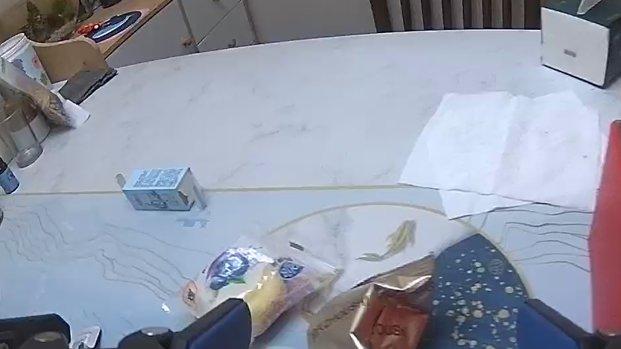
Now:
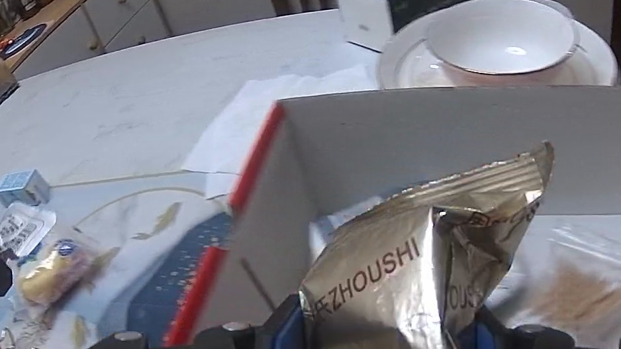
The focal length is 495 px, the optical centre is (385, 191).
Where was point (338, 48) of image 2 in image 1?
[534, 70]
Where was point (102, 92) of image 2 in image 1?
[244, 88]
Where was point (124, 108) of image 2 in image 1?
[287, 108]
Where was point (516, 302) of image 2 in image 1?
out of view
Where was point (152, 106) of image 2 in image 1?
[327, 110]
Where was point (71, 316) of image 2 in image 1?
out of view
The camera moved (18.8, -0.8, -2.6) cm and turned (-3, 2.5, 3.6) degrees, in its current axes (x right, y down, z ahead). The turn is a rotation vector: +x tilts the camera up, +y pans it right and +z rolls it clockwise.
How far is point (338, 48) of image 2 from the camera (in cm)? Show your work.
Same point in image 1: (534, 70)
Lens distortion: too large to triangulate
Depth ≈ 55.0 cm
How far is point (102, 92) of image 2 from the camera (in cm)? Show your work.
Same point in image 1: (244, 88)
Lens distortion: too large to triangulate
Depth ≈ 60.7 cm
